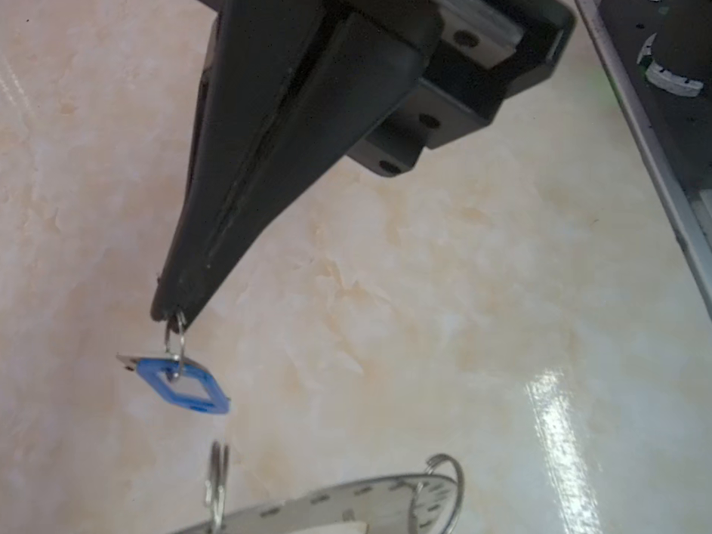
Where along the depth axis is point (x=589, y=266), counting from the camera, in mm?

365 mm.

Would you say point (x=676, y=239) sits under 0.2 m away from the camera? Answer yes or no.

No.

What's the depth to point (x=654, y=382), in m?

0.326 m.

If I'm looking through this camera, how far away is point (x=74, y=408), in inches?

11.4 in.

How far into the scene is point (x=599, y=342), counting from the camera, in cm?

33.7 cm.

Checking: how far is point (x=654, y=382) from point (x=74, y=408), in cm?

33.2 cm.

